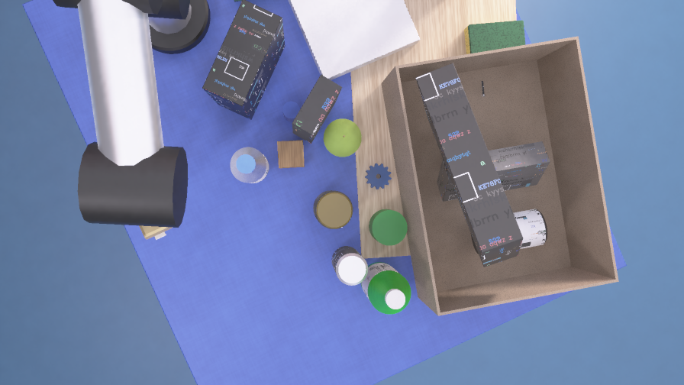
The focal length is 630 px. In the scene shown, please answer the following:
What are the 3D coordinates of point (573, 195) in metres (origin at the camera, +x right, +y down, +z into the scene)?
(0.411, 0.006, 1.127)

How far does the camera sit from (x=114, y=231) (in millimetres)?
1781

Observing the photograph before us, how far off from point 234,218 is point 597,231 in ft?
2.060

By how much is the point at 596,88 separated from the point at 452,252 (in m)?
0.980

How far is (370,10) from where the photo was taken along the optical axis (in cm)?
112.9

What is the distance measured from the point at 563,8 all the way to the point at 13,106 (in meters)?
1.595

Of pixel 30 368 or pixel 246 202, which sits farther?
pixel 30 368

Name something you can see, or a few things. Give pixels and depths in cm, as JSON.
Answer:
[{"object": "block", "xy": [290, 153], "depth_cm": 113.1}, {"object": "sponge", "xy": [494, 36], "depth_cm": 114.6}, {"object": "box", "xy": [469, 166], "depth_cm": 89.5}]

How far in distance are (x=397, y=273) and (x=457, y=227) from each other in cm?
20.1

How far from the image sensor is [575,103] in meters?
1.058

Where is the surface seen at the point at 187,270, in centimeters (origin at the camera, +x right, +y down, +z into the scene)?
(-27.9, 14.0, 114.6)

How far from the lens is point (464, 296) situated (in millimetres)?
1096

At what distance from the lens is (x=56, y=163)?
176.8 cm

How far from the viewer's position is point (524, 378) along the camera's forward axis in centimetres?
186.6

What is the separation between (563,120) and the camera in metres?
1.113

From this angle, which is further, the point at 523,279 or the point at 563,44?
the point at 523,279

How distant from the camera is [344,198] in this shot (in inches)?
41.19

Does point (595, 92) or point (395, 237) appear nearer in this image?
point (395, 237)
